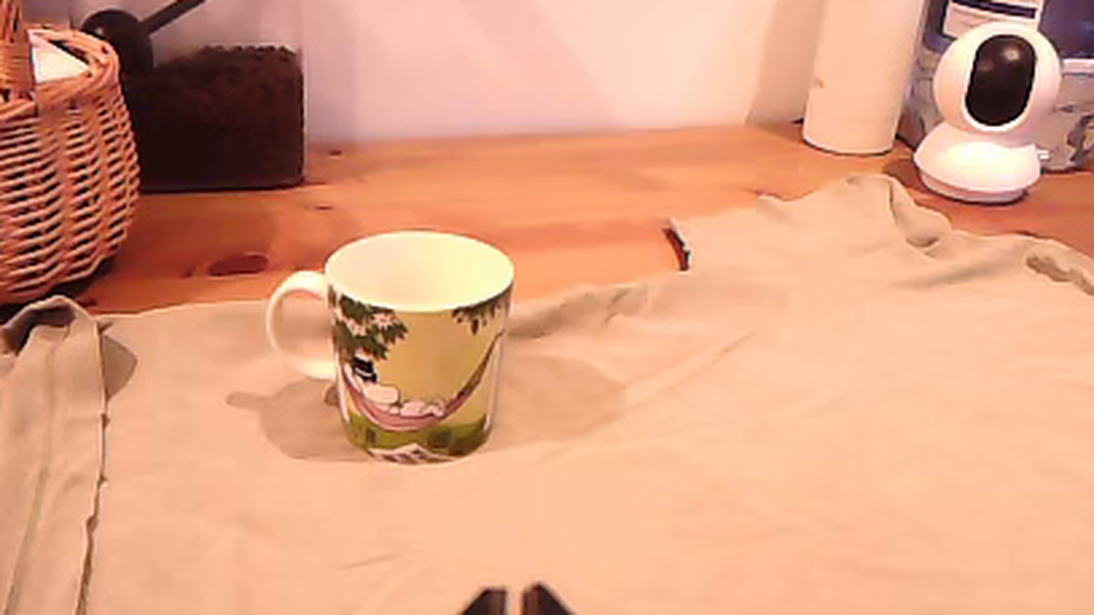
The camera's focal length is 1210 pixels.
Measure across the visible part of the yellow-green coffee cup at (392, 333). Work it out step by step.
Actual size ≈ 10.5 cm
Opposite edges: (392, 234), (392, 457)
Apparent size = 457 - 234 = 223 px
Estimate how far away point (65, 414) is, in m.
0.549
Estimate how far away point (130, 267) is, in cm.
70.7
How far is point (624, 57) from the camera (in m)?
0.953
